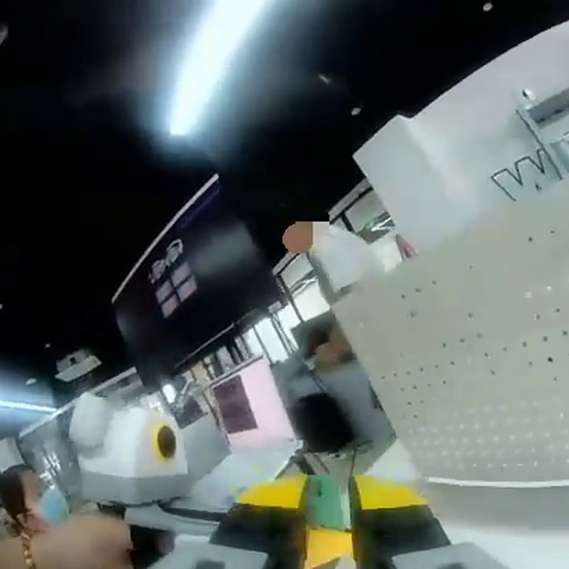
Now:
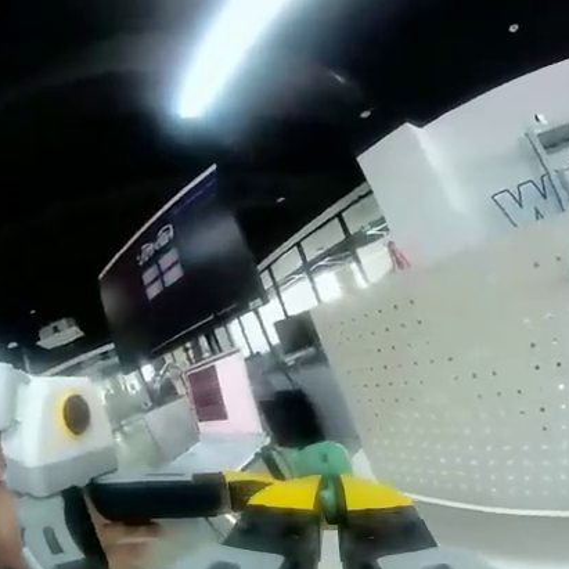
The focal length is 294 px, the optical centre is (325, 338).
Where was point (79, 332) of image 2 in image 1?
[97, 361]
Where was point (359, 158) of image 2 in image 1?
[355, 155]
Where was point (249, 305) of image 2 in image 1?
[268, 309]
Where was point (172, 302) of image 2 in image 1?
[188, 316]
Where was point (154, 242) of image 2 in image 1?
[164, 259]
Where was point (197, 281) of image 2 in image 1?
[212, 292]
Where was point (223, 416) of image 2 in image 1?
[252, 425]
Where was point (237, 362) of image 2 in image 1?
[262, 368]
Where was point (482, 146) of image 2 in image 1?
[474, 128]
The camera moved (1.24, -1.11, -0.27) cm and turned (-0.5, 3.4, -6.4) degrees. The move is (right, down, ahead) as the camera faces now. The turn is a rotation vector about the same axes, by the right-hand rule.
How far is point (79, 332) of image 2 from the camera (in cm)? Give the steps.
In image 1: (97, 361)
Lens distortion: too large to triangulate
Depth by eye ≈ 452.3 cm
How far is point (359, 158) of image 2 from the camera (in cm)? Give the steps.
In image 1: (355, 155)
Lens distortion: too large to triangulate
Depth by eye ≈ 273.3 cm
